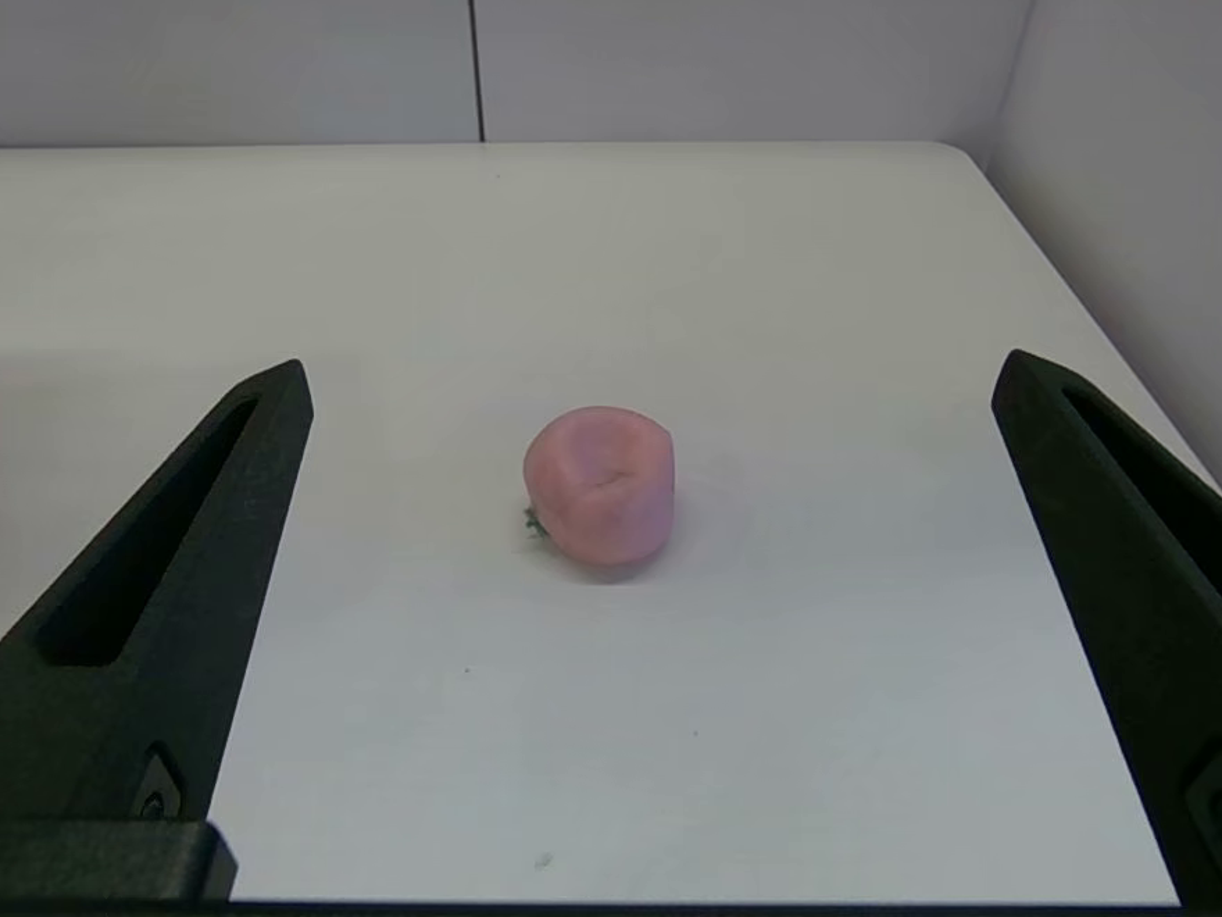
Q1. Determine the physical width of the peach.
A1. 5.8 centimeters

